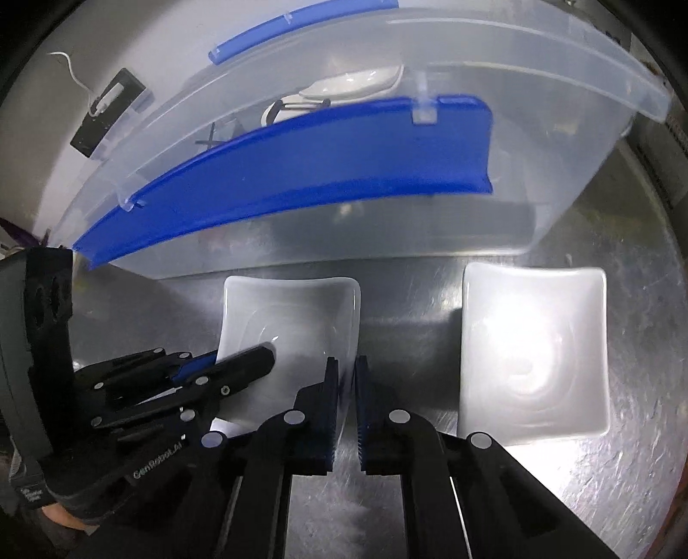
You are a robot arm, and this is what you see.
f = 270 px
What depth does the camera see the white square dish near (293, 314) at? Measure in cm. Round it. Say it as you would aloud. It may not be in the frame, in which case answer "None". Fifteen centimetres.
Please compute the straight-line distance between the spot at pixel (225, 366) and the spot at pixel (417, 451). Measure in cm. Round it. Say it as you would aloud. Ten centimetres.
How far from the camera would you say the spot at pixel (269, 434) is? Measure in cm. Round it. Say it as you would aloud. Seven centimetres.
